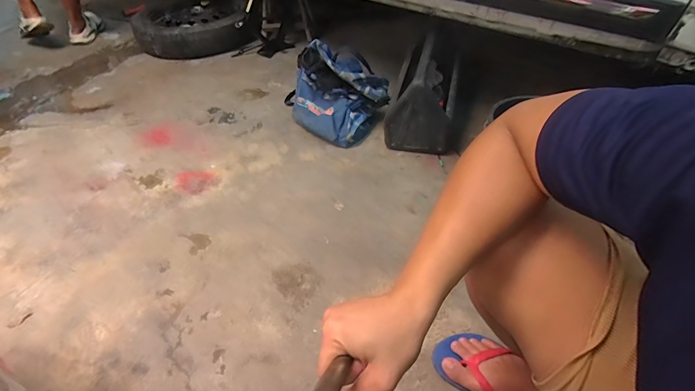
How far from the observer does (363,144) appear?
4.238ft

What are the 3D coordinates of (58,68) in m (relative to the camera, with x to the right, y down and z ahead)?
(-1.522, -0.669, 1.856)

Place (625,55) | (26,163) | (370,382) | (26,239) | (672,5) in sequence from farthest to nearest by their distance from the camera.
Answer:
(26,163)
(26,239)
(625,55)
(672,5)
(370,382)

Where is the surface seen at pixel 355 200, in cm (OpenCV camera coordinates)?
(2.4, 1.5, 105.5)

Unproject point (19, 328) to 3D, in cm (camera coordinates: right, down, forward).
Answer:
(-76.6, 31.0, 82.4)

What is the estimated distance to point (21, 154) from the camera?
1334mm

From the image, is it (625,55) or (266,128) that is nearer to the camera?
(625,55)

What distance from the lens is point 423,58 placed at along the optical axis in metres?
1.068

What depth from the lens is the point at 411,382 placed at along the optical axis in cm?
68.5

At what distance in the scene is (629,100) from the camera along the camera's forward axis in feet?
0.889

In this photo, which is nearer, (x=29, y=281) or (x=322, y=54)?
(x=29, y=281)

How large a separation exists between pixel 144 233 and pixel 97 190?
29.3cm

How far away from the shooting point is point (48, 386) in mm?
730

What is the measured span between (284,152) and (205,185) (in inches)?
11.18

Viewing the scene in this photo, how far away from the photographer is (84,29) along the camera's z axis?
6.755ft

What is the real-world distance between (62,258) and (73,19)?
5.628ft

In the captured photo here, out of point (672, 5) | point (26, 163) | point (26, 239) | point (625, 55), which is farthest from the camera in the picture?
point (26, 163)

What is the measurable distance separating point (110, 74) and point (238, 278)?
1431 millimetres

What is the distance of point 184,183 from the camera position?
1.150 meters

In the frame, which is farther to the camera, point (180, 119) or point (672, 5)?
point (180, 119)

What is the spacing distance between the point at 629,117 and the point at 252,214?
0.908m

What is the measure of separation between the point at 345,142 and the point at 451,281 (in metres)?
0.915

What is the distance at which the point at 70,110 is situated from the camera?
5.108 ft
